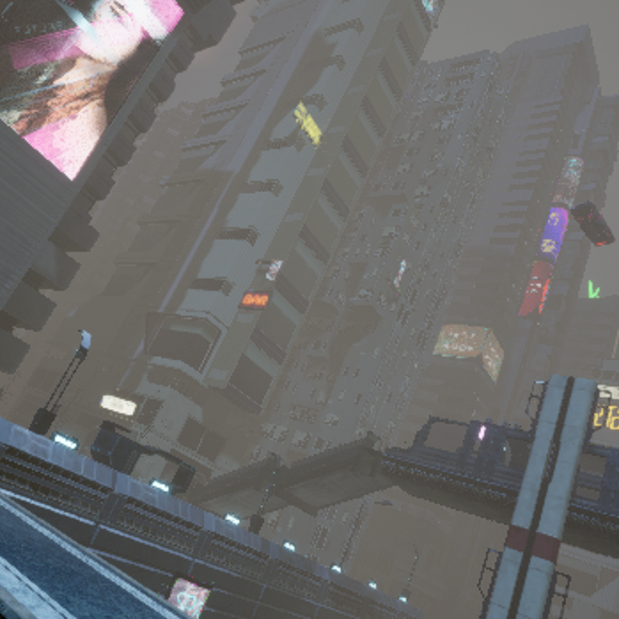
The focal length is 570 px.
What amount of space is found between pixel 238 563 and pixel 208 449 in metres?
23.9

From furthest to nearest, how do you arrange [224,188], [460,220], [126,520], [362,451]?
[460,220]
[224,188]
[362,451]
[126,520]

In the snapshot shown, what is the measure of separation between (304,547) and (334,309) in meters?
28.1

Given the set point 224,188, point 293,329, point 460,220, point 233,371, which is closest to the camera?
point 233,371

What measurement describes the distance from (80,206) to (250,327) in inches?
797

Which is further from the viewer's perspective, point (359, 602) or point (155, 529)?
point (359, 602)

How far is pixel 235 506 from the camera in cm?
4027

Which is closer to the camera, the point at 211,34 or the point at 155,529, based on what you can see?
the point at 155,529

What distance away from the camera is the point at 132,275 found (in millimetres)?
64047

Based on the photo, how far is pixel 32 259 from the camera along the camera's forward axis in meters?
30.5

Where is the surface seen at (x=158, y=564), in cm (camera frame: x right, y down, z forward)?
(-683, 1152, 2478)

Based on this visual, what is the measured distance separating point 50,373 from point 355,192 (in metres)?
39.4

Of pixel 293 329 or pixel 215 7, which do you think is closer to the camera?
pixel 215 7

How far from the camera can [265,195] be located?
57.4 m

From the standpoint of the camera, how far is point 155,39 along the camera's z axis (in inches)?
1579

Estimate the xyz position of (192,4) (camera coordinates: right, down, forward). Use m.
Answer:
(-7.81, -19.97, 37.85)

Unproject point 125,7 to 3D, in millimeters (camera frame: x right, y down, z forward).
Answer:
(-16442, -26536, 50602)

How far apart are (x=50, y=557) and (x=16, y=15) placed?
5168 centimetres

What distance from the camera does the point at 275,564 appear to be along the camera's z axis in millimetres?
31744

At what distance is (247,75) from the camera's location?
75.4 meters

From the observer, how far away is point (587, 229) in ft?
162

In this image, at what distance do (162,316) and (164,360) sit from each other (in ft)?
21.3

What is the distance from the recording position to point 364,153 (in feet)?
213
